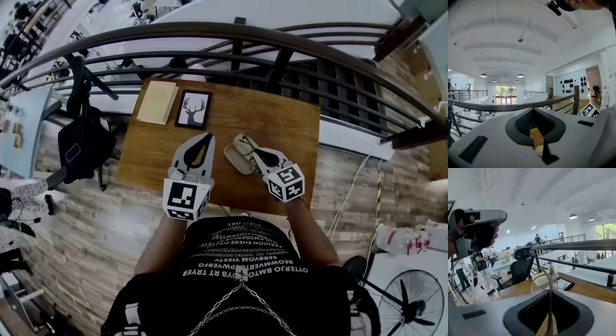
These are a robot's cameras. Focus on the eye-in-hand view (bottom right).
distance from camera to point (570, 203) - 4086 mm
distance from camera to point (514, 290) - 613 mm
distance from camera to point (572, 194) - 3114 mm
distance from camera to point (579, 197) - 3332 mm
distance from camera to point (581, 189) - 2546 mm
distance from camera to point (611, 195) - 2053 mm
